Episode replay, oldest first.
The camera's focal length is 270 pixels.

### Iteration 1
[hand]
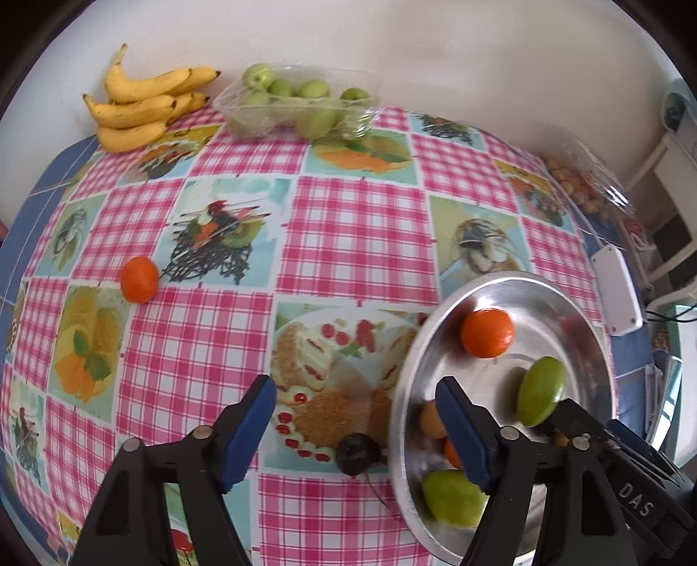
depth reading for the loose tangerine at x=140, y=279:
150mm
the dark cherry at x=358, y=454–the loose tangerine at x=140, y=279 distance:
192mm
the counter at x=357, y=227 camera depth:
218mm
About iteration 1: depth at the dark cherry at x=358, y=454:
137mm

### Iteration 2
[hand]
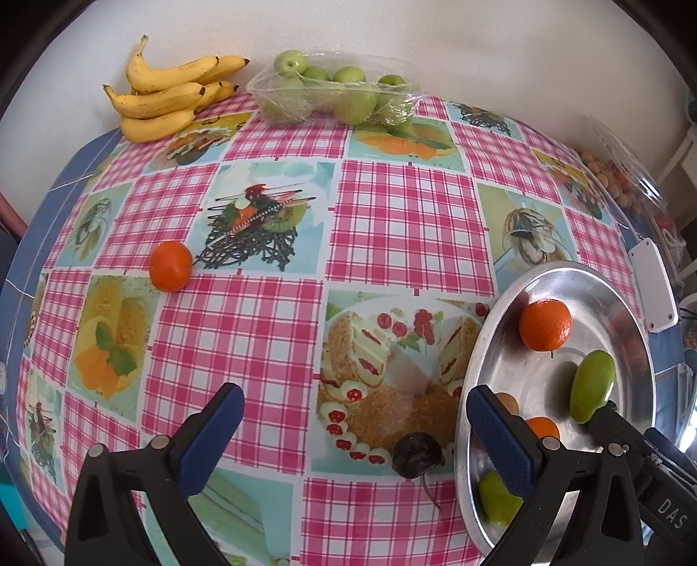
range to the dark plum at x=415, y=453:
122mm
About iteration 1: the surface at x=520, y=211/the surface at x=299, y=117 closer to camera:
The surface at x=299, y=117
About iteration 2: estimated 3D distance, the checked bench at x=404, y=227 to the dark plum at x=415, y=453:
155mm
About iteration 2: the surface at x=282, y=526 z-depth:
118mm
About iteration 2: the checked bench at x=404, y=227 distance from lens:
195mm
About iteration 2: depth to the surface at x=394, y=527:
121mm
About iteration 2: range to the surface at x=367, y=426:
145mm
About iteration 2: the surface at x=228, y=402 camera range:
90mm
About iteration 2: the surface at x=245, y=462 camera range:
133mm
